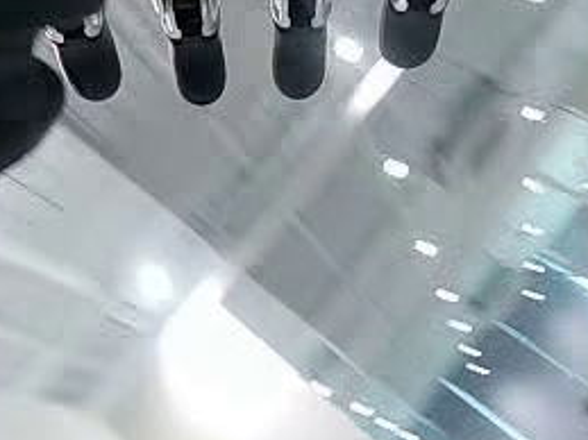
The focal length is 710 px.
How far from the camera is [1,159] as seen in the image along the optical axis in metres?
0.071

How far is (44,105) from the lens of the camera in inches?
2.89

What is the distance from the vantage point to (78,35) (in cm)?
18.5

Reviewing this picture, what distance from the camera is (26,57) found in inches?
2.74
